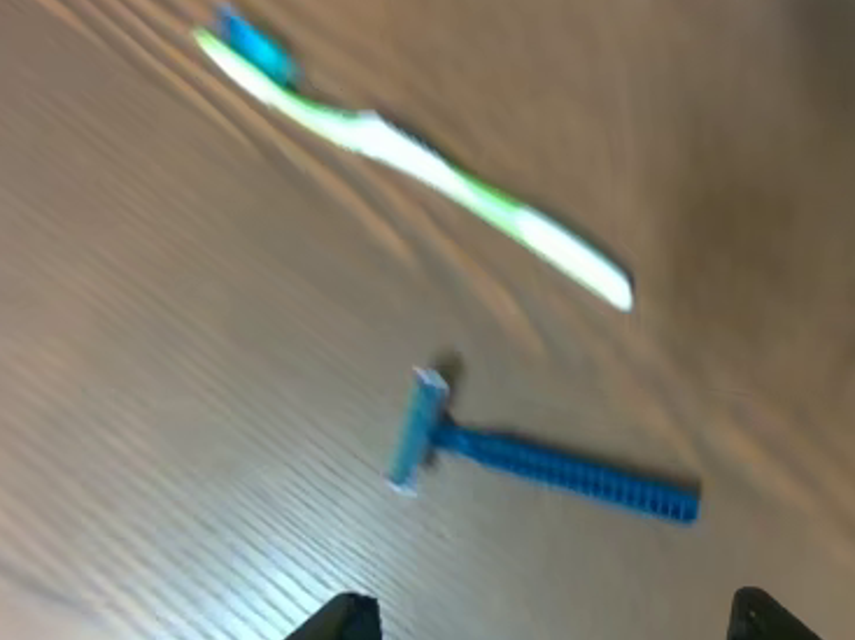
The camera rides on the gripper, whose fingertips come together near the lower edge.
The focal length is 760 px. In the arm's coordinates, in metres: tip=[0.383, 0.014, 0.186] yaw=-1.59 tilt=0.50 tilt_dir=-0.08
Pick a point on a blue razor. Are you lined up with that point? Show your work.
Blue razor: pixel (541, 464)
Going straight down, the gripper lands at: (513, 473)
Offset right in the picture ~ 0.011 m
Offset up in the picture ~ 0.003 m
Picture right, in the arm's axes = (cos(yaw), sin(yaw)) = (cos(-1.59), sin(-1.59)) = (-0.019, -1.000)
Picture up, in the arm's axes = (-sin(yaw), cos(yaw)) = (1.000, -0.019)
Move = offset right * picture right + offset up * picture up = 0.011 * (-0.019, -1.000) + 0.003 * (1.000, -0.019) = (0.003, -0.011) m
Goal = tip + move = (0.383, 0.014) + (0.003, -0.011) = (0.386, 0.003) m
Length of the move = sqrt(0.003**2 + (-0.011)**2) = 0.011 m
Lined up (within 0.02 m)? 0.011 < 0.02, so yes
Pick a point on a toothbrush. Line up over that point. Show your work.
Toothbrush: pixel (241, 50)
Going straight down, the gripper lands at: (513, 473)
Offset right in the picture ~ -0.106 m
Offset up in the picture ~ 0.160 m
Picture right, in the arm's axes = (cos(yaw), sin(yaw)) = (cos(-1.59), sin(-1.59)) = (-0.019, -1.000)
Picture up, in the arm's axes = (-sin(yaw), cos(yaw)) = (1.000, -0.019)
Move = offset right * picture right + offset up * picture up = -0.106 * (-0.019, -1.000) + 0.160 * (1.000, -0.019) = (0.162, 0.103) m
Goal = tip + move = (0.383, 0.014) + (0.162, 0.103) = (0.545, 0.117) m
Length of the move = sqrt(0.162**2 + 0.103**2) = 0.192 m
Lined up to begin with (within 0.02 m)? 0.192 >= 0.02, so no
